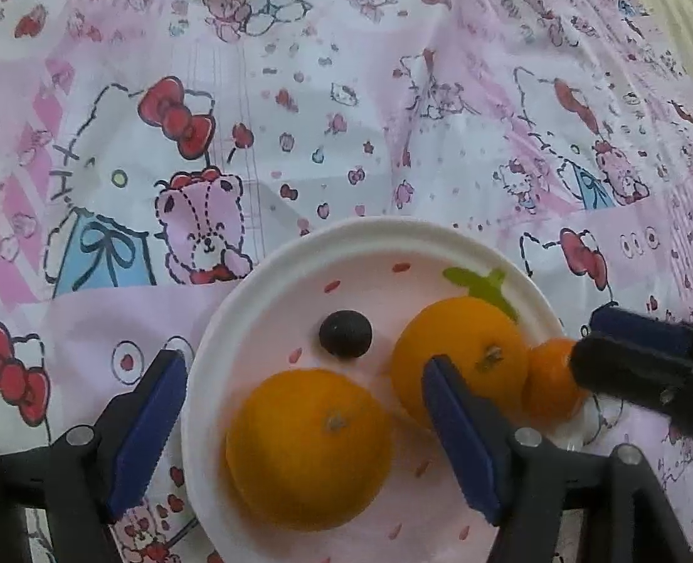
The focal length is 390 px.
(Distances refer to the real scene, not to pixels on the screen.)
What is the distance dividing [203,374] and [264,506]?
0.187 ft

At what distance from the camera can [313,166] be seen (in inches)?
7.47

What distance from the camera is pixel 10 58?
0.149 metres

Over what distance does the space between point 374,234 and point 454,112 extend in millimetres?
121

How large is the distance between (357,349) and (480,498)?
108 millimetres

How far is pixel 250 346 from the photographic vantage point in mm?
157

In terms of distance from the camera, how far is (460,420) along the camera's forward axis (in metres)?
0.090

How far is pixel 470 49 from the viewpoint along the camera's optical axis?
0.272 metres

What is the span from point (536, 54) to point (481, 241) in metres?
0.234

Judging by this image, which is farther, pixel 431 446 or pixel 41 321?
pixel 431 446

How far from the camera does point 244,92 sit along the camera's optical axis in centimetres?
19.3

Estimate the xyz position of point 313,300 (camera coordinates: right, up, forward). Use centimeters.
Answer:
(-1.5, -0.9, 17.7)

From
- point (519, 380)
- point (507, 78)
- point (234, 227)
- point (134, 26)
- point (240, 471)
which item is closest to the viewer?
point (240, 471)

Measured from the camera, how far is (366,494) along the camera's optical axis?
12.5 cm

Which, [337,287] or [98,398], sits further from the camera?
[337,287]

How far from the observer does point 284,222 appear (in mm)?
180

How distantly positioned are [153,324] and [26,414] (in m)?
0.074

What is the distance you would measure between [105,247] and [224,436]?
0.097 m

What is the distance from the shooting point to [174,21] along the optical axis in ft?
0.693

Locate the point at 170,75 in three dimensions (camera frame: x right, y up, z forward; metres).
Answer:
(-0.102, 0.122, 0.188)

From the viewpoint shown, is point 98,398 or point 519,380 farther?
point 519,380

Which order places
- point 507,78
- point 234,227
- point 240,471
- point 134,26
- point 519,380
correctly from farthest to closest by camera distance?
point 507,78, point 134,26, point 234,227, point 519,380, point 240,471

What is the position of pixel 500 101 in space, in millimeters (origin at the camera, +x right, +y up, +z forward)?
(122, 134, 257)
